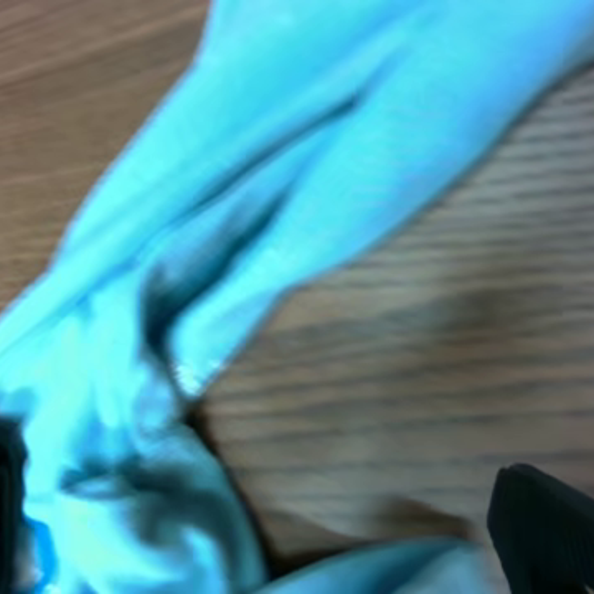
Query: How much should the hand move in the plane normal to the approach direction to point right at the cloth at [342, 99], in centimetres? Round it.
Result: right by 3 cm and up by 6 cm
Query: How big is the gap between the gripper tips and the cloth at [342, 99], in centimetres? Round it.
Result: approx. 12 cm
